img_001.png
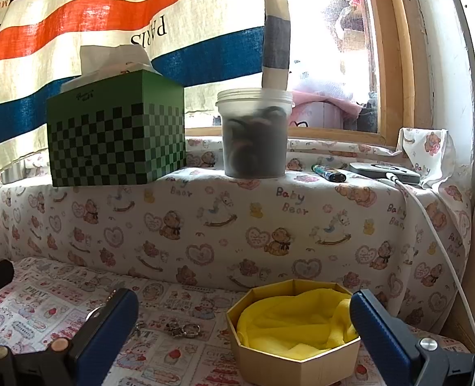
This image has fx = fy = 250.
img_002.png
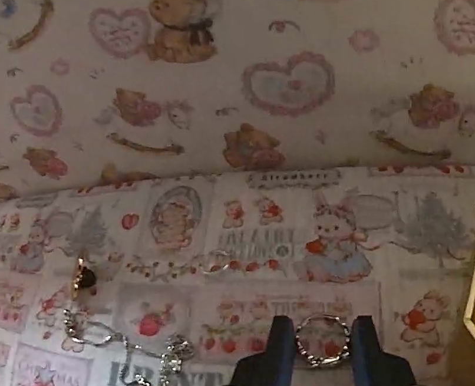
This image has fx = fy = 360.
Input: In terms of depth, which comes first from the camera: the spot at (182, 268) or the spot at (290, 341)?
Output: The spot at (290, 341)
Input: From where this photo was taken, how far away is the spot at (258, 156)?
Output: Around 17.5 centimetres
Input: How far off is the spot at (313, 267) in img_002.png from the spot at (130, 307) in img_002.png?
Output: Around 8.4 centimetres
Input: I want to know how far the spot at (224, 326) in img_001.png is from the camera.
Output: Around 23.8 centimetres
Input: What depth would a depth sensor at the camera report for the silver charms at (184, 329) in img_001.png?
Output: Around 22.9 centimetres
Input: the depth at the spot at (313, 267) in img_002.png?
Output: Around 14.1 centimetres
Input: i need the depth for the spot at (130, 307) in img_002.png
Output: Around 15.2 centimetres
